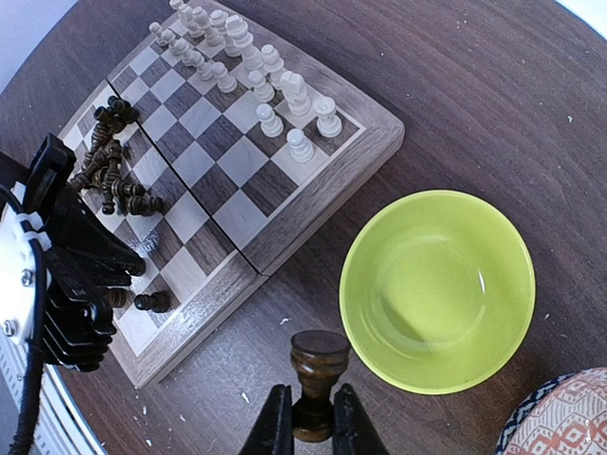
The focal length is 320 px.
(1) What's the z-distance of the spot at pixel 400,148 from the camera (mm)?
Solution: 234 mm
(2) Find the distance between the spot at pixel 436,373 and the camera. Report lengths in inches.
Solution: 6.4 in
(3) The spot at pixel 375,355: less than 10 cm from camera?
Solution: No
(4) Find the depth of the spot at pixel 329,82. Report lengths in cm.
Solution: 23.0 cm
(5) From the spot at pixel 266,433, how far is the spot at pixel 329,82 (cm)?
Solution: 22.9 cm
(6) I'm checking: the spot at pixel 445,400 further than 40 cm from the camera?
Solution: No
